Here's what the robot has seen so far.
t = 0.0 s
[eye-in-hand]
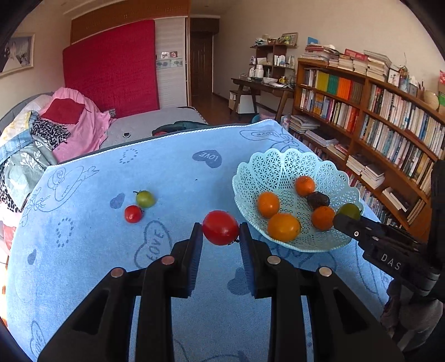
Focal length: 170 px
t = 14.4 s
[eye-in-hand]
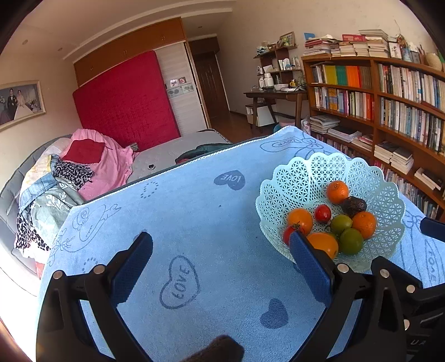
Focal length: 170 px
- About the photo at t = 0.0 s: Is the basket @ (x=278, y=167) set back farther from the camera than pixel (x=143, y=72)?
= No
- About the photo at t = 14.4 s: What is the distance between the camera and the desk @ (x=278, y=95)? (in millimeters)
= 1601
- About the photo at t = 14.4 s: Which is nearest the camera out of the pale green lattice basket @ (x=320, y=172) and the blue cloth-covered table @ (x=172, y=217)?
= pale green lattice basket
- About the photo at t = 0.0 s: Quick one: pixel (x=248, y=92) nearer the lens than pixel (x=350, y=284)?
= No
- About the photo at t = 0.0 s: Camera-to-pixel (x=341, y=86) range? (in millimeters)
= 1023
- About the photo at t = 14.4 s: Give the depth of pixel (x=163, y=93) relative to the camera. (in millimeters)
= 2501
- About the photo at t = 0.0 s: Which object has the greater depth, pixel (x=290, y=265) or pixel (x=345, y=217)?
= pixel (x=345, y=217)
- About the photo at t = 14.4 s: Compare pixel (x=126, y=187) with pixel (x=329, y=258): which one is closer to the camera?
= pixel (x=329, y=258)
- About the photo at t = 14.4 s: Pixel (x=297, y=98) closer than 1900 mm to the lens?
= Yes
